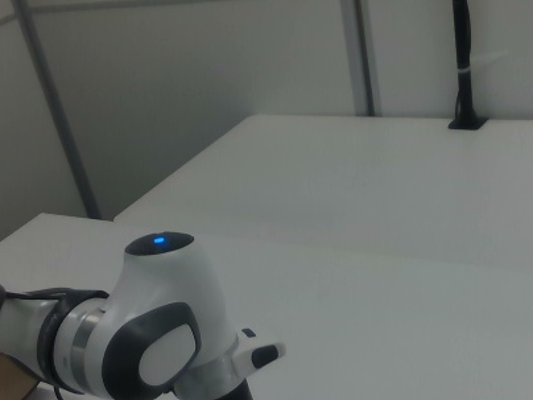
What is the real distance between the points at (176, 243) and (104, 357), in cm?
13.1
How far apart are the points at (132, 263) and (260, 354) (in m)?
0.179
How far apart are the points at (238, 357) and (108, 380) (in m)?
0.160
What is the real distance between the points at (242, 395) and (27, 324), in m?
0.239
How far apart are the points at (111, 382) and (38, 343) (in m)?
0.101
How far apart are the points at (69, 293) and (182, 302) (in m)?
0.127
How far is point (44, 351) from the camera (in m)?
0.773
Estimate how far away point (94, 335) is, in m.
0.735
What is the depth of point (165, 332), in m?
0.745
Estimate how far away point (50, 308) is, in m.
0.788
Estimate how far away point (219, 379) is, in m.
0.837
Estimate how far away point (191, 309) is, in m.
0.790
